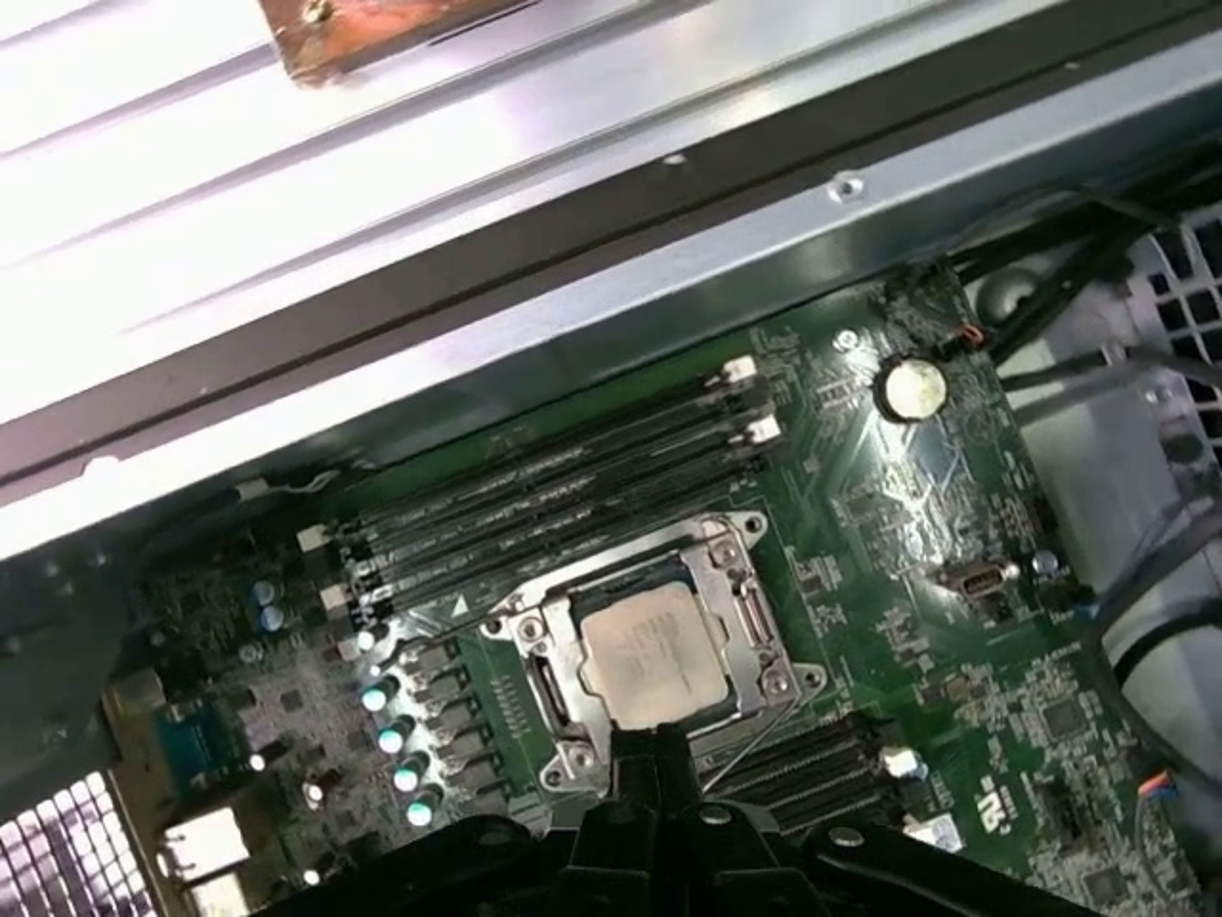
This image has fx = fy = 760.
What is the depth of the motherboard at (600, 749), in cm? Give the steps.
Real size ~ 28.8 cm
Opposite edges: (245, 882), (1072, 574)
Size in the image = sqrt((1072 - 245)**2 + (882 - 574)**2) = 882 px
Depth = focal length * real size / size in the image = 760 * 28.8 / 882 = 24.8 cm
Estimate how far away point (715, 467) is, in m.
0.25
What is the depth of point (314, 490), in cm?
24.2
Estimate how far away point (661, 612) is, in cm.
24.8
